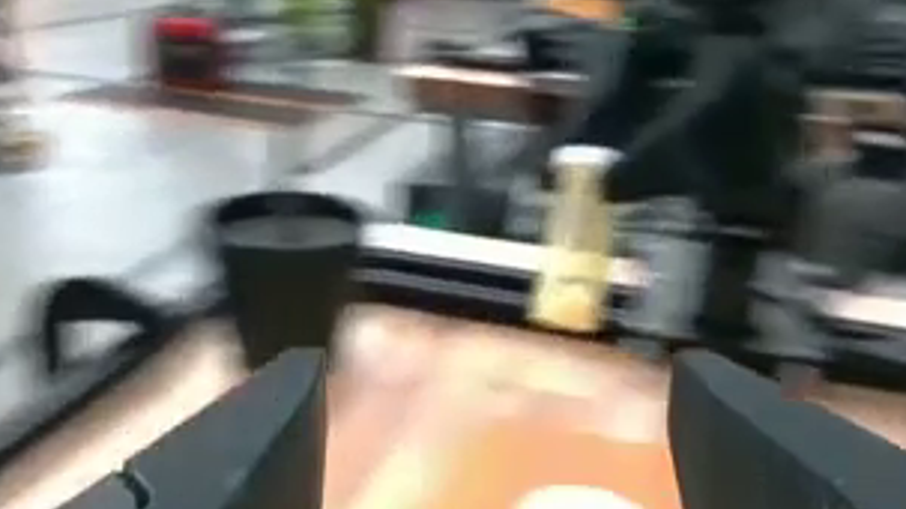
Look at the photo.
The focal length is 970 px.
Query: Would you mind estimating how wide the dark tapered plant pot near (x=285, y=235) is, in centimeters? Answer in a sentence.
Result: From the image, the width of the dark tapered plant pot near (x=285, y=235) is estimated at 9.0 centimeters.
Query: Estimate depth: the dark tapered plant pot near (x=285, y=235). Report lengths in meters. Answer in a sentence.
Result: The estimated depth of the dark tapered plant pot near (x=285, y=235) from the camera is 0.655 meters.
